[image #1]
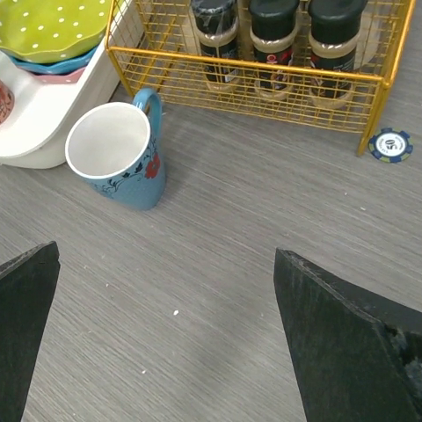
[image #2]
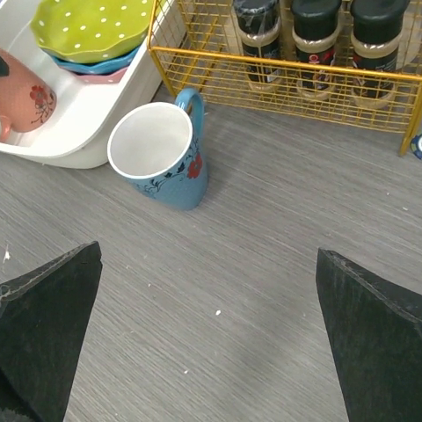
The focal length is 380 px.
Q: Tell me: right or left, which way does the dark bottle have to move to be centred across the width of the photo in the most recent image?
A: left
